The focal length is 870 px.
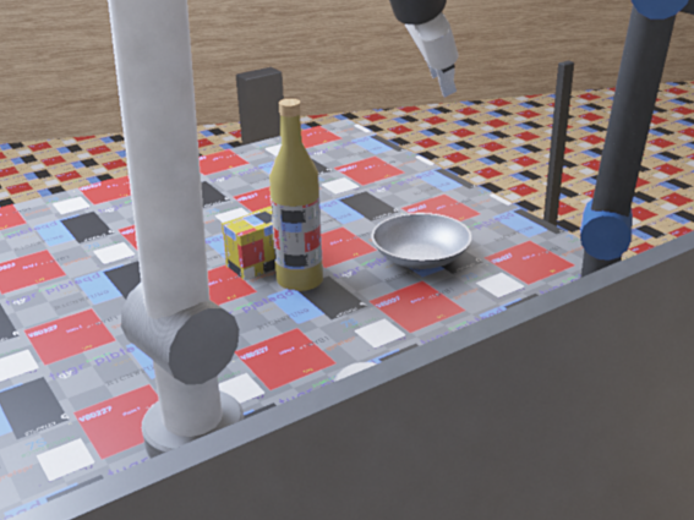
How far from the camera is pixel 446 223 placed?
1511mm

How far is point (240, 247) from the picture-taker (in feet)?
4.57

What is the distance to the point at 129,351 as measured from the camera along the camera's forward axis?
125.5cm

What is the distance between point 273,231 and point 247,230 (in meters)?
0.05

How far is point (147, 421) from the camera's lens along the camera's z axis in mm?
1065

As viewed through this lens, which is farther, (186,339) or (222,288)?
(222,288)

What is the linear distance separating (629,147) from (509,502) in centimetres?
53.0

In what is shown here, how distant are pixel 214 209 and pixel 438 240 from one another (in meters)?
0.44

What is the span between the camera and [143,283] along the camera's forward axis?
0.95 metres

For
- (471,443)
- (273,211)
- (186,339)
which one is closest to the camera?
(471,443)

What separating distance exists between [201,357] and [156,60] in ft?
1.10

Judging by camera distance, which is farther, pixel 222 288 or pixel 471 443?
pixel 222 288

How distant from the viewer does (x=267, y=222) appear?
1.42 m

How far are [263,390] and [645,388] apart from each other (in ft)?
1.80

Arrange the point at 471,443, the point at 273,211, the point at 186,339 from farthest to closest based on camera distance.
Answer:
the point at 273,211 > the point at 186,339 > the point at 471,443

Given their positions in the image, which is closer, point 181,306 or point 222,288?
point 181,306

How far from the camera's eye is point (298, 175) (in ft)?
4.26

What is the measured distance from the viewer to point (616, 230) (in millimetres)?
1118

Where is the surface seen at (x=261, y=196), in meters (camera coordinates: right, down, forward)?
(-0.168, -0.125, 1.702)

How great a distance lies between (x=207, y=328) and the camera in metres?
0.96

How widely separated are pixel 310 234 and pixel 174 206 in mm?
467

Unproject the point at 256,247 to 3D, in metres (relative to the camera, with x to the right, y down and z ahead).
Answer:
(-0.147, -0.020, 1.409)

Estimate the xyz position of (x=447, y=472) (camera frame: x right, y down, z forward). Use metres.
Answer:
(0.076, 0.162, 0.659)
